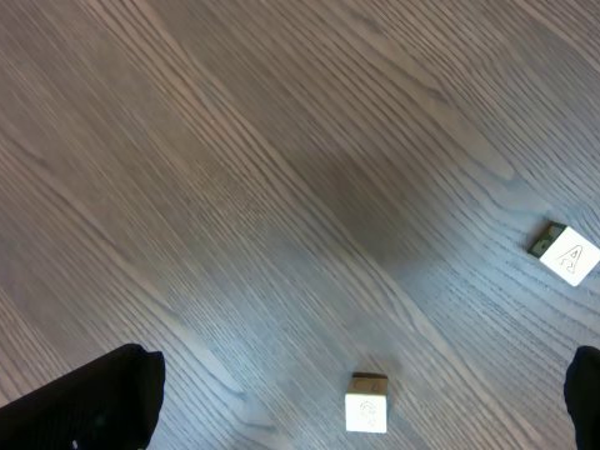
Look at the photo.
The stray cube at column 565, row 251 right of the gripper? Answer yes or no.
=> yes
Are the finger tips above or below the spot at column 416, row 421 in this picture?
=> In the picture, the finger tips are above the spot at column 416, row 421.
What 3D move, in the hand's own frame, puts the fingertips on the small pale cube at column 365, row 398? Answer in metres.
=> You'd move 0.013 m right, 0.176 m down and 0.144 m forward.
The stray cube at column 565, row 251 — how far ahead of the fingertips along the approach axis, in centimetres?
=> 16.5 cm ahead.
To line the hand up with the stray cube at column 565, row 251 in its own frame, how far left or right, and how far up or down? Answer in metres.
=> To line the gripper up with the stray cube at column 565, row 251 in its own frame, it should move 0.146 m right and 0.063 m down.
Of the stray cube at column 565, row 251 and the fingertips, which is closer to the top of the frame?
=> The stray cube at column 565, row 251 is closer to the top edge than the fingertips.
